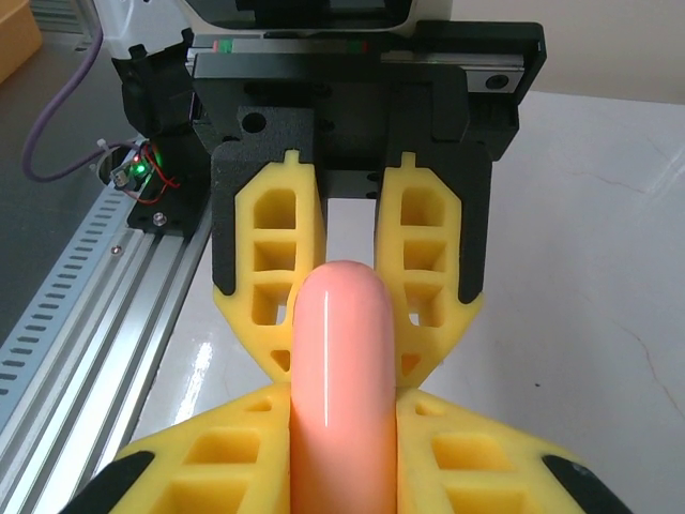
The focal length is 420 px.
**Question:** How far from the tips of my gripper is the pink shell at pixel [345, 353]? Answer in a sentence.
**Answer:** The Euclidean distance from the gripper fingertips to the pink shell at pixel [345, 353] is 2.2 centimeters.

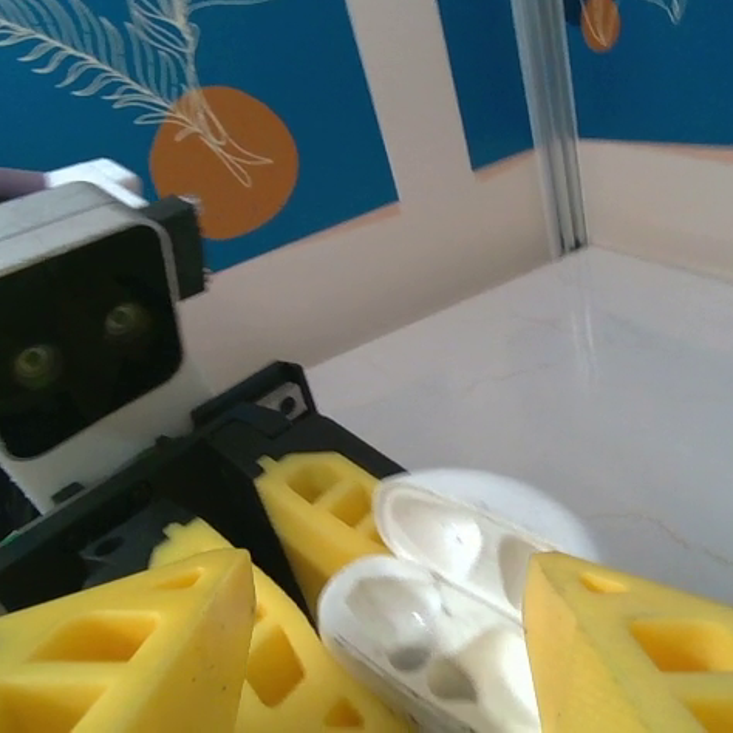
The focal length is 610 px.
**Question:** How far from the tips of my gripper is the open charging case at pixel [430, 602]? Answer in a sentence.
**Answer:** The Euclidean distance from the gripper fingertips to the open charging case at pixel [430, 602] is 1.4 centimeters.

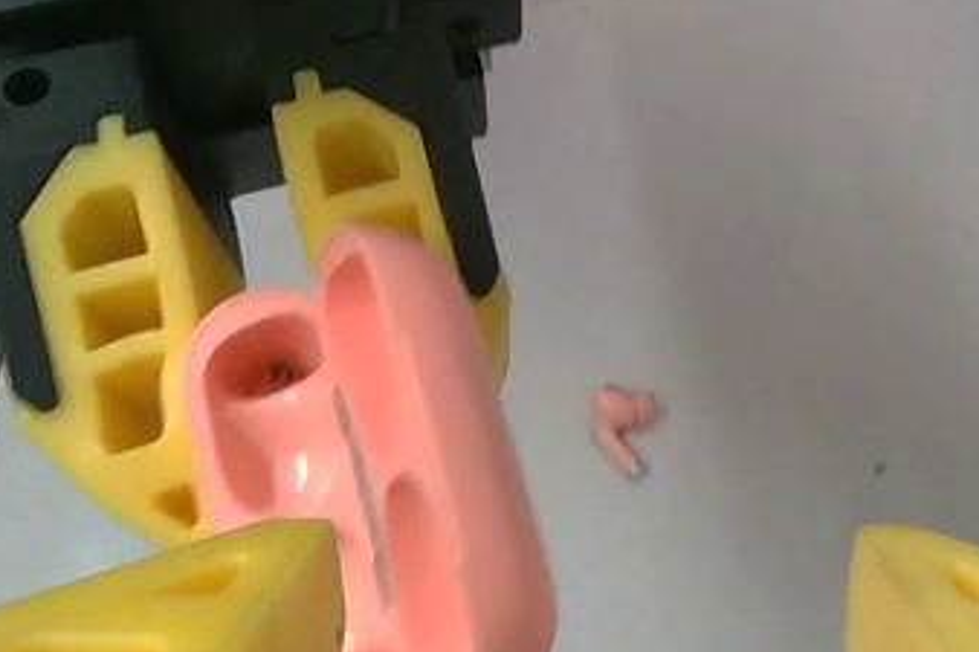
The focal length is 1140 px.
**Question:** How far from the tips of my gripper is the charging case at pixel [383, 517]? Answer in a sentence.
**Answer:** The Euclidean distance from the gripper fingertips to the charging case at pixel [383, 517] is 4.9 centimeters.

